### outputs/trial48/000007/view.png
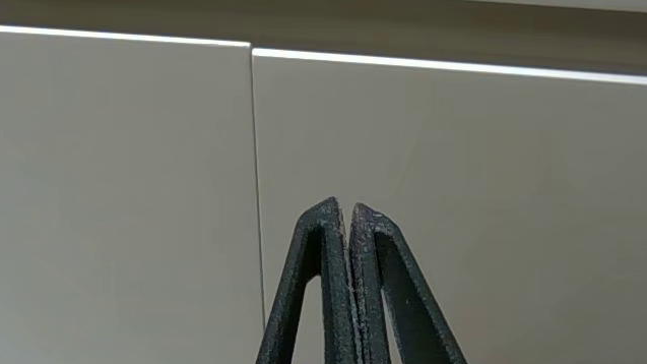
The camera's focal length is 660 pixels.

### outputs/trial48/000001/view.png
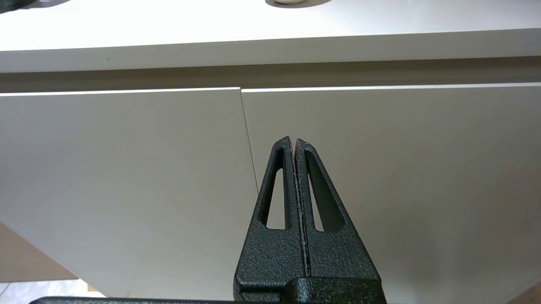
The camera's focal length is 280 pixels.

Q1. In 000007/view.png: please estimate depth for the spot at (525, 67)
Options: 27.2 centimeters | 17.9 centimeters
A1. 27.2 centimeters

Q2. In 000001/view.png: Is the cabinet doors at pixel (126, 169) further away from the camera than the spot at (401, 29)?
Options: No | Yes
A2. Yes

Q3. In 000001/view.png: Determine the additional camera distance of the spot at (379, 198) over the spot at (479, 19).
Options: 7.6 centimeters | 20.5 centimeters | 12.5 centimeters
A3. 12.5 centimeters

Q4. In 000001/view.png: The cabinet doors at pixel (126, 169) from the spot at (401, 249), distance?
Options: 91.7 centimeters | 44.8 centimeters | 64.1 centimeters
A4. 44.8 centimeters

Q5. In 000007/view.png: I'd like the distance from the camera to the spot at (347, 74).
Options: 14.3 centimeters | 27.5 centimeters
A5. 27.5 centimeters

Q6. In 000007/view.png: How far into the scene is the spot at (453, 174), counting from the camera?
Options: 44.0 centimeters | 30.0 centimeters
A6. 30.0 centimeters

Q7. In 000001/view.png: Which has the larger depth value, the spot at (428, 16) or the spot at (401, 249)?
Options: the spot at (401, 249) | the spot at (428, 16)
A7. the spot at (401, 249)

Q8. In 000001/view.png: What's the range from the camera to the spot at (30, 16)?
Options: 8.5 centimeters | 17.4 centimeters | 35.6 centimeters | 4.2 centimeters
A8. 35.6 centimeters

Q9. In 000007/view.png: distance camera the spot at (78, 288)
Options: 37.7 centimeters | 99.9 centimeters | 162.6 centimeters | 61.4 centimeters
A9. 37.7 centimeters

